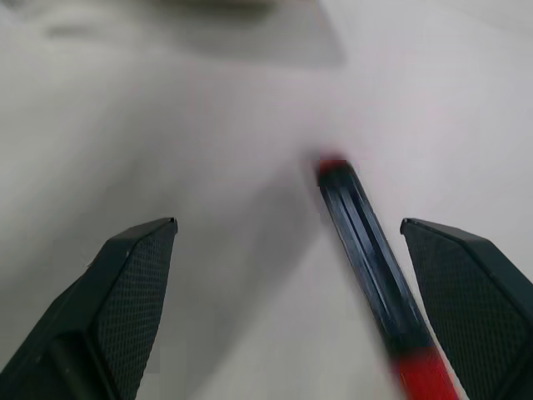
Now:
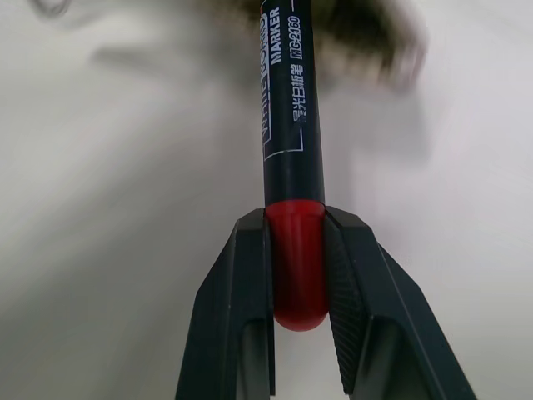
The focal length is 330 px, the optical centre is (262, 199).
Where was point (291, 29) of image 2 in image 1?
out of view
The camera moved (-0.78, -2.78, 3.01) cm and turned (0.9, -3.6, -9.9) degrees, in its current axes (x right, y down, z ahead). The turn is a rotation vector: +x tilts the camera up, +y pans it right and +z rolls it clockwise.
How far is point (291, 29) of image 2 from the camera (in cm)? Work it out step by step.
Same point in image 1: out of view, so can't triangulate
Depth by eye ≈ 10.1 cm
